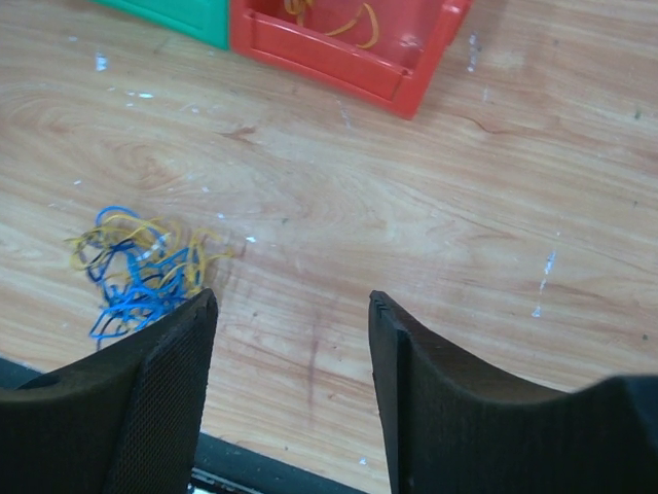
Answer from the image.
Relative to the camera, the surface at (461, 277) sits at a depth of 28.5 cm.
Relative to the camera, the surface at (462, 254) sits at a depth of 28.5 cm.
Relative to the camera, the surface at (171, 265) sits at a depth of 28.5 cm.
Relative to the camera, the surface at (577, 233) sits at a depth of 27.9 cm.
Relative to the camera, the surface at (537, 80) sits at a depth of 28.0 cm.
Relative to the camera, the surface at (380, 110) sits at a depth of 28.8 cm.
